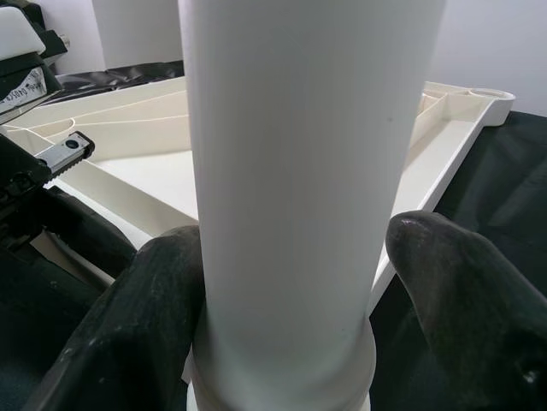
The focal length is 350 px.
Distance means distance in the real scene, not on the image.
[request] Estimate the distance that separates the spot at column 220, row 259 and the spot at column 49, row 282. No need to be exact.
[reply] Approximately 10 cm.
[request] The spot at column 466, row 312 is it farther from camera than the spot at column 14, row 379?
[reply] No.
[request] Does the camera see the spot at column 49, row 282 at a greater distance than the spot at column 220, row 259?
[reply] Yes.
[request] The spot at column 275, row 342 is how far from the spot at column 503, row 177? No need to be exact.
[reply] Approximately 33 cm.
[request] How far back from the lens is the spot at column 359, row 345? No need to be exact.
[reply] Approximately 8 cm.
